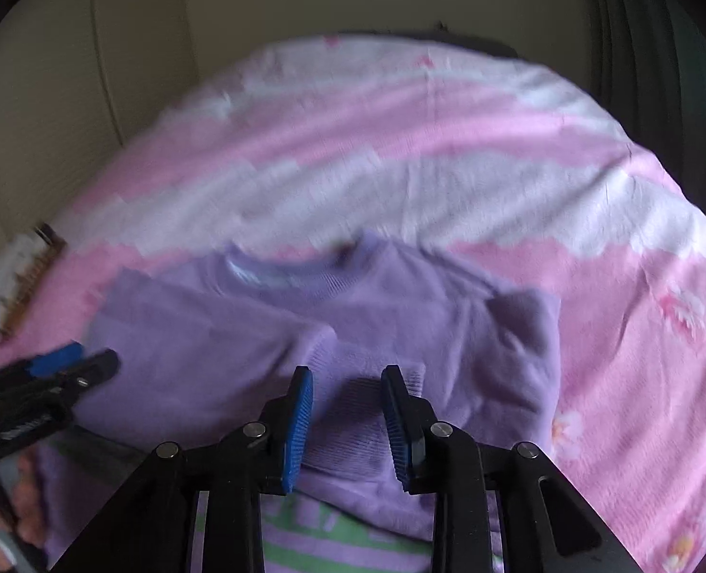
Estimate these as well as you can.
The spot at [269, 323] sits 173 millimeters from the camera.
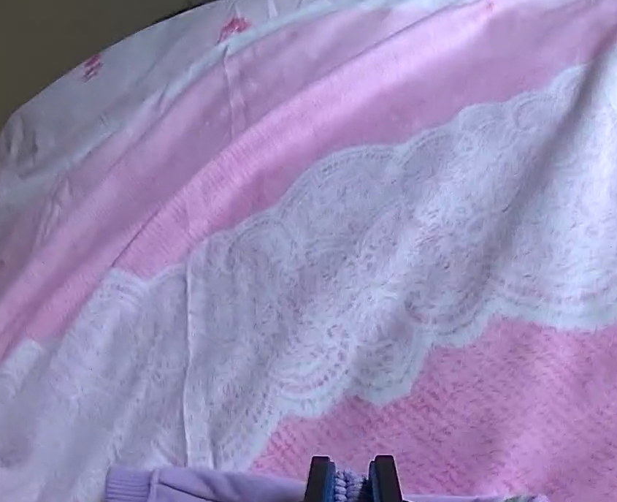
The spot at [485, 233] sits 157 millimeters from the camera.
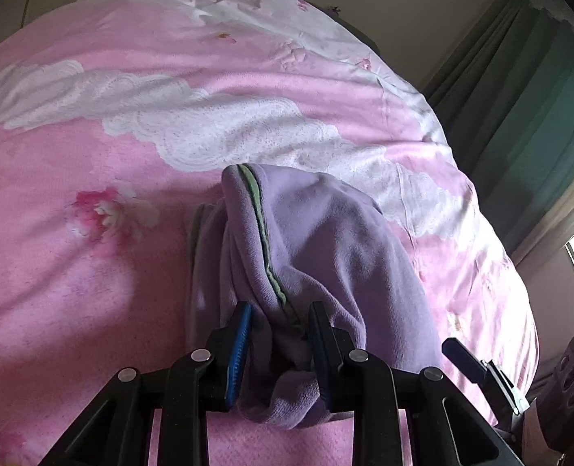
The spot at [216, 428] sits 102 millimeters from the camera.
